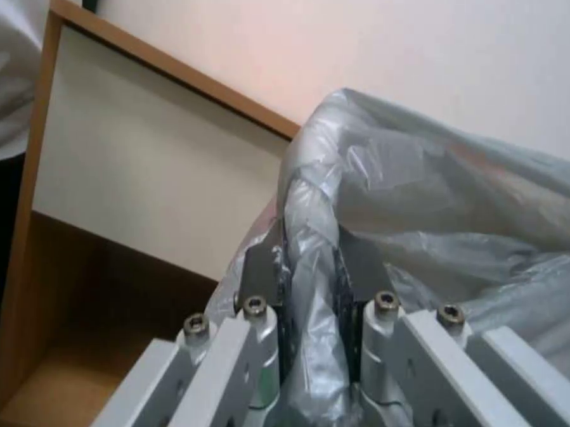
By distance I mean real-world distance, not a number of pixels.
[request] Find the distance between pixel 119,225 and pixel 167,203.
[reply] 0.056 metres
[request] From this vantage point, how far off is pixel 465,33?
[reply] 0.625 metres
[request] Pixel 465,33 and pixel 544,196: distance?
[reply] 0.580 metres
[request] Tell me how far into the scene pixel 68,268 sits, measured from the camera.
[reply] 0.461 metres
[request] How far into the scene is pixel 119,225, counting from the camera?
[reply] 0.339 metres
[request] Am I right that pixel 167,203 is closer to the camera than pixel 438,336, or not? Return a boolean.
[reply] False
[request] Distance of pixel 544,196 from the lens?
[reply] 0.164 metres
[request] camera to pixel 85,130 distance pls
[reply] 0.312 metres
